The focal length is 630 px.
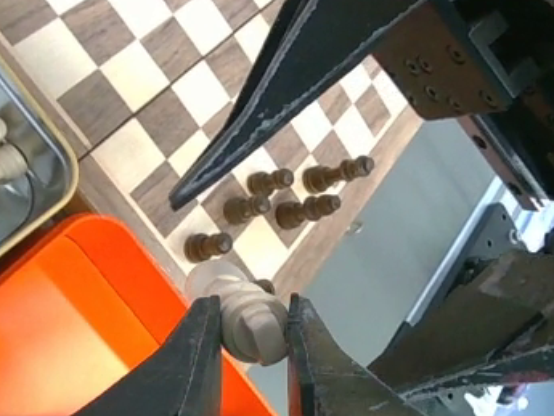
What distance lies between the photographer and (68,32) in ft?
1.00

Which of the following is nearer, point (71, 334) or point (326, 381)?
point (326, 381)

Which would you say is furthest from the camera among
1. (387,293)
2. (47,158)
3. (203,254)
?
(387,293)

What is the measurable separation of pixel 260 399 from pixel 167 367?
21.3cm

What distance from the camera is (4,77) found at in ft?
0.83

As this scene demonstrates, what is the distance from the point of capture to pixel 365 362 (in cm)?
44.0

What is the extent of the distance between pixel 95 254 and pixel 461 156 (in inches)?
14.73

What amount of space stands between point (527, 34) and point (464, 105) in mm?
28

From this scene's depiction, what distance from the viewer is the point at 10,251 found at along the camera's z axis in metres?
0.24

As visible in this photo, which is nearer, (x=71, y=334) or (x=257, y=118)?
(x=257, y=118)

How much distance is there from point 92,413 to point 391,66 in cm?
15.0

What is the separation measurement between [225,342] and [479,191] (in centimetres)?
48.8

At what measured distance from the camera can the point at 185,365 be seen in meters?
0.10

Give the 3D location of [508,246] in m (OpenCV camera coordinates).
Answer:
(0.208, 0.035, 0.573)

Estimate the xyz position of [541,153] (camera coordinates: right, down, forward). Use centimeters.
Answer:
(8.0, -1.6, 19.4)

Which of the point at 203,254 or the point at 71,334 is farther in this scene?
the point at 203,254

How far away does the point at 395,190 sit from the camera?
19.61 inches

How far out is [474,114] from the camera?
0.18 m

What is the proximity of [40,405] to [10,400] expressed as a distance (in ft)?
0.05

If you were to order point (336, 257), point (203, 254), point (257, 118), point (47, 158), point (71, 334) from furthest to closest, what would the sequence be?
point (336, 257), point (203, 254), point (71, 334), point (47, 158), point (257, 118)

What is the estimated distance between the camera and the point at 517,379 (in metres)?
0.17

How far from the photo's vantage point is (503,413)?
1.761ft

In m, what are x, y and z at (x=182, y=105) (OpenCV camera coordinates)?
(-0.052, -0.056, 0.342)
